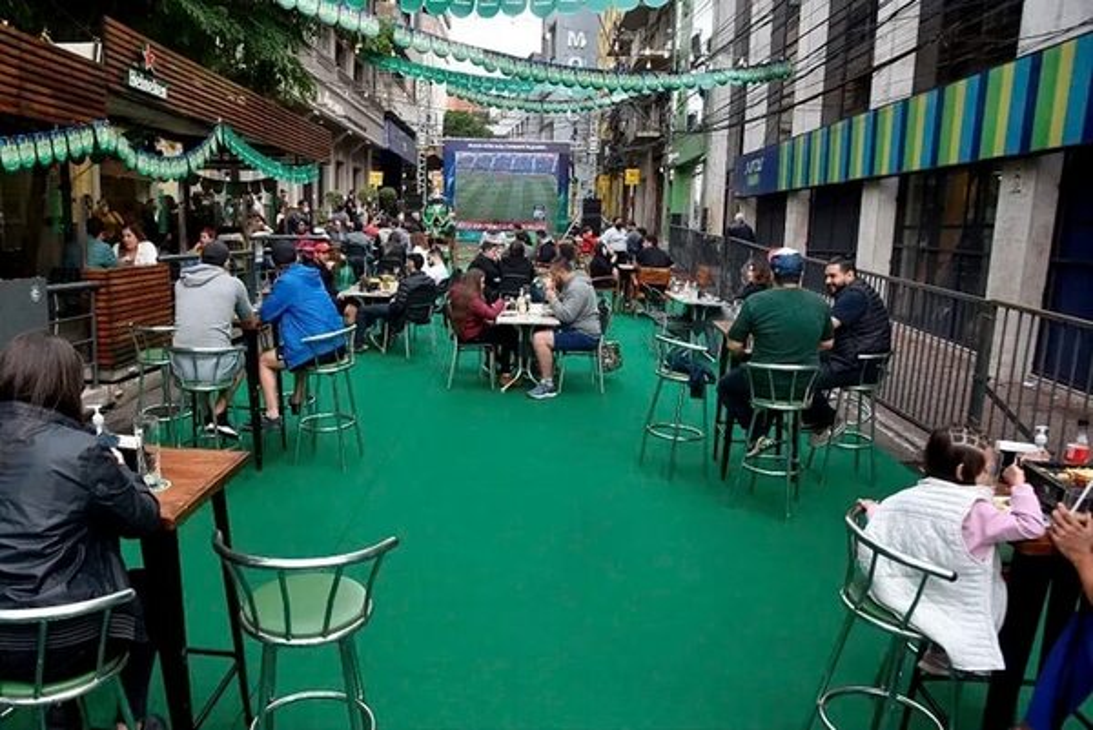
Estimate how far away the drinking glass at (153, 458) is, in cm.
287.3
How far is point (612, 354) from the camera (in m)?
8.898
